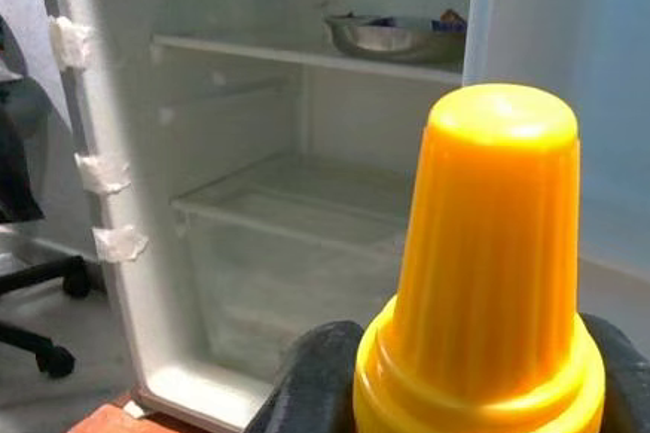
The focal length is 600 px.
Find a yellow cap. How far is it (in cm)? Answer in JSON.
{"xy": [481, 378], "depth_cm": 6.0}
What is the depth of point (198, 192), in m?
0.72
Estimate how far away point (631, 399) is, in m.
0.07
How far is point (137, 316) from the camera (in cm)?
69.9
